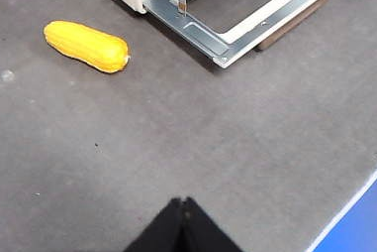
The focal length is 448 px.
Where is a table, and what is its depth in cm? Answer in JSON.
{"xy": [6, 150], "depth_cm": 54.0}
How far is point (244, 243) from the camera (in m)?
0.461
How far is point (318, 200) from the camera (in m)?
0.481
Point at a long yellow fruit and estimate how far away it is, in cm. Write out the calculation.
Position in the image: (85, 47)
Endpoints: (80, 61), (92, 27)
Size in pixels = √((92 − 80)² + (61 − 27)²) = 36 px
Actual size ≈ 4.6 cm
Distance = focal length × actual size / size in pixels = 448 × 4.6 / 36 = 57.2 cm
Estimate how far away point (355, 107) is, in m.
0.541
